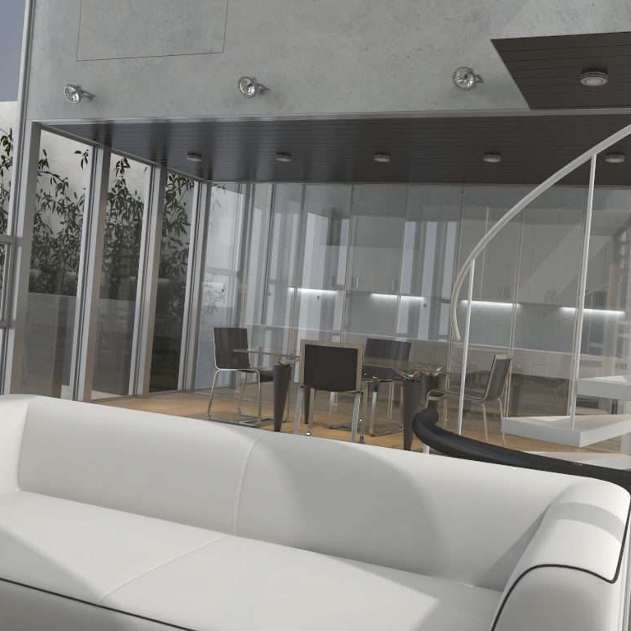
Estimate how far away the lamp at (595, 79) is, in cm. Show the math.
Edge pixels: (580, 78), (607, 78)
Real size ≈ 15.8 cm
Apparent size = 607 − 580 = 27 px
Focal length ≈ 730 px
Distance = focal length × real size / apparent size = 730 × 15.8 / 27 = 427.2 cm
